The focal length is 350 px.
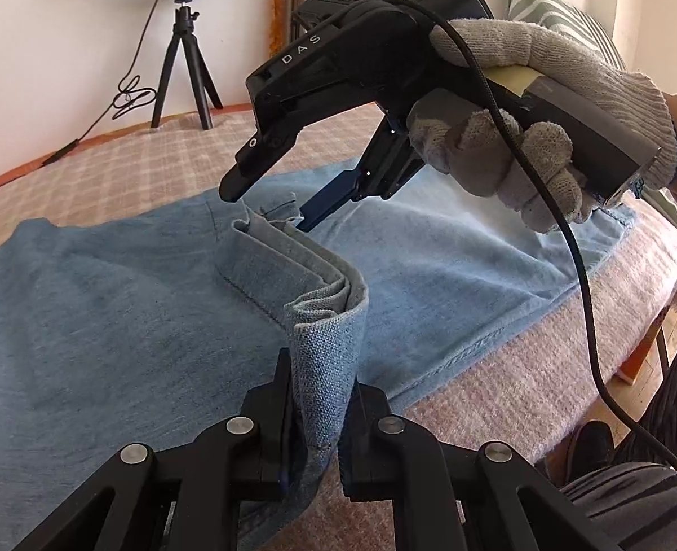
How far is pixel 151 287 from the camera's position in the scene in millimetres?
208

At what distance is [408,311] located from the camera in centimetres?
21.4

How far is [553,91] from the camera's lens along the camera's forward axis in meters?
0.12

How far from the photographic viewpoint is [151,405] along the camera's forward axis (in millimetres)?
150

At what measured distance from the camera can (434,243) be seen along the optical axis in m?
0.27

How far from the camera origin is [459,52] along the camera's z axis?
0.12 m

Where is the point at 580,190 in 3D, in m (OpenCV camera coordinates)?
(0.100, -0.034, 0.115)

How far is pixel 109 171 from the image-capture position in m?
0.35

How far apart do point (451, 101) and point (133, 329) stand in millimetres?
216

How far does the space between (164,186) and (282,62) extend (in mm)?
234

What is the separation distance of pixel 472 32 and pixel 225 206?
0.757 ft

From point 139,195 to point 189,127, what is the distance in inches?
7.92

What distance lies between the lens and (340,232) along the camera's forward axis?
26.5cm

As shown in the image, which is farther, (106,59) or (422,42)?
(106,59)

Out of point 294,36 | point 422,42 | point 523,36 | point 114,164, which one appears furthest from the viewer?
point 294,36

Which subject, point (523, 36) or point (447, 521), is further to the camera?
point (523, 36)

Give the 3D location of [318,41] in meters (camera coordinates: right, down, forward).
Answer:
(-0.008, -0.106, 0.132)

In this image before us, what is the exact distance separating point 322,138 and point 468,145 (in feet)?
1.10

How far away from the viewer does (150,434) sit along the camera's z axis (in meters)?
0.14

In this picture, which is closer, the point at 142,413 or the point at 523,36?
the point at 523,36

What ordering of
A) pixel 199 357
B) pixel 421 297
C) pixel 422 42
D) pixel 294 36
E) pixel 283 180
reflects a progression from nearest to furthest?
pixel 422 42, pixel 199 357, pixel 421 297, pixel 283 180, pixel 294 36

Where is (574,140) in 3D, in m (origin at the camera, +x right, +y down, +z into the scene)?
(0.098, -0.054, 0.110)

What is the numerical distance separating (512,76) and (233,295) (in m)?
0.20
